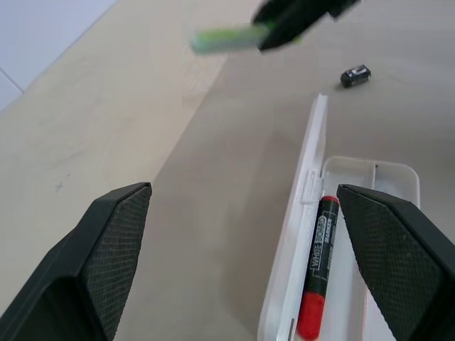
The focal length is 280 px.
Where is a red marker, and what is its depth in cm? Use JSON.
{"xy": [311, 307], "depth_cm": 20.4}
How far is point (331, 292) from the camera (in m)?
0.226
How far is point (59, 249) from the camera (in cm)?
6.1
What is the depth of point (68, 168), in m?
0.380
